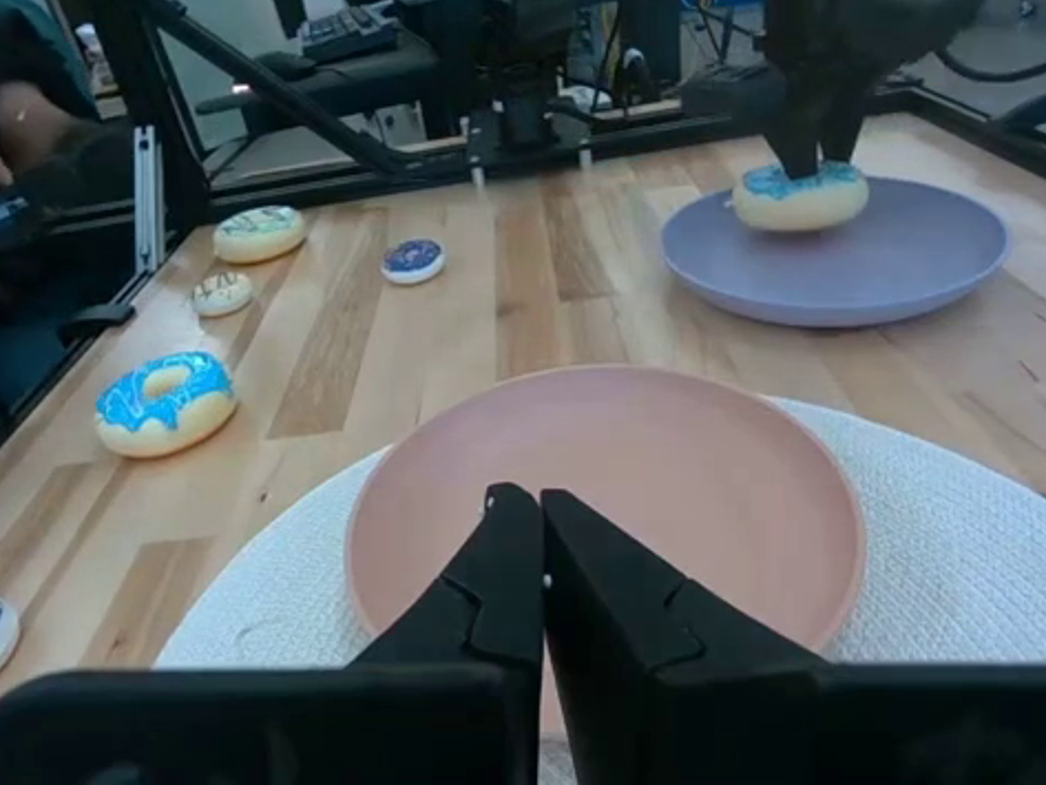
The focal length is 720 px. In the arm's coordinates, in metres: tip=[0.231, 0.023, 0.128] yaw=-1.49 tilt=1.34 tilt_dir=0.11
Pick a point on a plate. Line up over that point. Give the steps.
Plate: at (865, 277)
Spot straight below the gripper: below the image
Error right in the image ≈ 0.219 m
Error up in the image ≈ 0.317 m
Image right, in the arm's axes = (cos(yaw), sin(yaw)) = (cos(-1.49), sin(-1.49)) = (0.081, -0.997)
Image up, in the arm's axes = (-sin(yaw), cos(yaw)) = (0.997, 0.081)
Move = error right × image right + error up × image up = 0.219 × (0.081, -0.997) + 0.317 × (0.997, 0.081) = (0.334, -0.193) m
Target = tip + move = (0.231, 0.023) + (0.334, -0.193) = (0.565, -0.170) m
Distance to move = √(0.334² + (-0.193)²) = 0.386 m
Lined up to begin with (within 0.02 m)? 0.386 ≥ 0.02, so no
